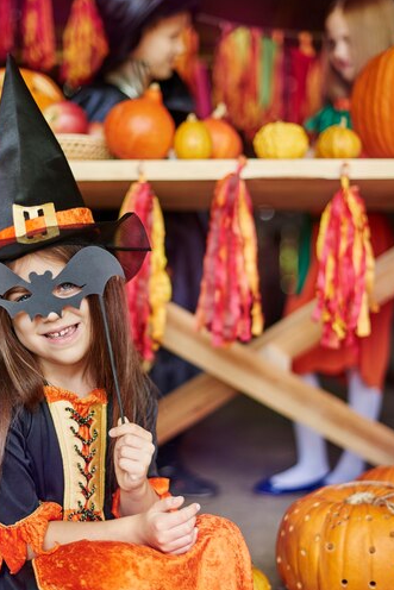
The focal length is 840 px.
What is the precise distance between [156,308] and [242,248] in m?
0.32

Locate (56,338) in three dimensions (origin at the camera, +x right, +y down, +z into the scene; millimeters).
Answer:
(-291, 90, 1741)

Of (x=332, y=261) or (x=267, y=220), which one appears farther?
(x=267, y=220)

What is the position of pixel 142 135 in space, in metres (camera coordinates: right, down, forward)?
(-0.16, -0.48, 2.53)

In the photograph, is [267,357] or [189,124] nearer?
[189,124]

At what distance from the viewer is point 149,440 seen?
160 cm

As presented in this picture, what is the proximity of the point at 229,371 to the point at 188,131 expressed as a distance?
909mm

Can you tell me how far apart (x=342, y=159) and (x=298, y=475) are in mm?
1344

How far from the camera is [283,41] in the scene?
5.83 metres

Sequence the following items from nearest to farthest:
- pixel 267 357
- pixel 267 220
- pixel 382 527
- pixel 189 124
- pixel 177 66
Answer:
1. pixel 382 527
2. pixel 189 124
3. pixel 267 357
4. pixel 177 66
5. pixel 267 220

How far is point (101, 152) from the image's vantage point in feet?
8.65

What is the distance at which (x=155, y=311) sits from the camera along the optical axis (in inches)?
100

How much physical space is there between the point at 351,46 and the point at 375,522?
6.14 feet

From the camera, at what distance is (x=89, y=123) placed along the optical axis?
3038 mm

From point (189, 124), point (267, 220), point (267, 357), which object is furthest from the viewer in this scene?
point (267, 220)

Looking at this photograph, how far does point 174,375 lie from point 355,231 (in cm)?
120

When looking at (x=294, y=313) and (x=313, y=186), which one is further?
(x=294, y=313)

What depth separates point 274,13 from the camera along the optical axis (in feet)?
21.1

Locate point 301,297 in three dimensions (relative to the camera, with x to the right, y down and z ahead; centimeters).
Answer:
(41, 1, 333)

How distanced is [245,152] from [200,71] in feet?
3.83

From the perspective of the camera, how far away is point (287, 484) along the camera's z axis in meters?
3.25

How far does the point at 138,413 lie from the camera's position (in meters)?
1.90

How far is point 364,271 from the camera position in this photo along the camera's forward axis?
2.54 meters
